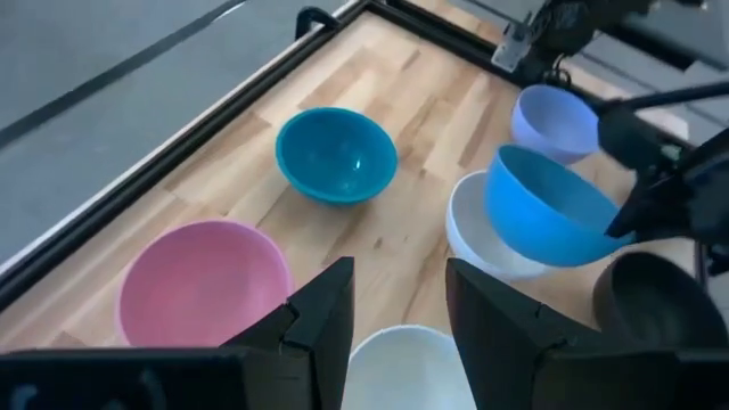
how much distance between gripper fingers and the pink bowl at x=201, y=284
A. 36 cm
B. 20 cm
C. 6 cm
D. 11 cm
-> A. 36 cm
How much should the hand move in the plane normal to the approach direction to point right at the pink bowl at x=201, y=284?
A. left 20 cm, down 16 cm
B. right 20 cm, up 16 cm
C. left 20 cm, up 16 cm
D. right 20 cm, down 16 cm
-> A. left 20 cm, down 16 cm
